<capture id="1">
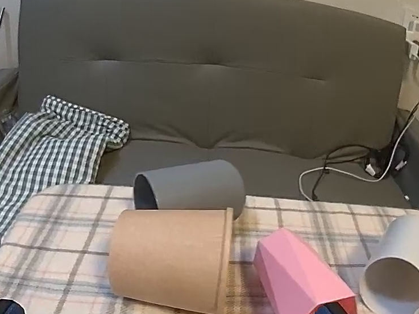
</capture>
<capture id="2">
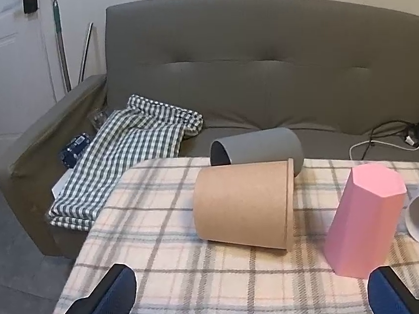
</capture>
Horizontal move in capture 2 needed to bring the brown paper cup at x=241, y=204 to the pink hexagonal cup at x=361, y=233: right.
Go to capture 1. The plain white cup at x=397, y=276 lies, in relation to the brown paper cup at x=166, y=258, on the right side of it in the image.
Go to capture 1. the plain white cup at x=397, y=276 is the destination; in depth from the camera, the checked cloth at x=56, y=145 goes closer
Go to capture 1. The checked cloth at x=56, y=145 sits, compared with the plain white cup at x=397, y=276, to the left in the photo.
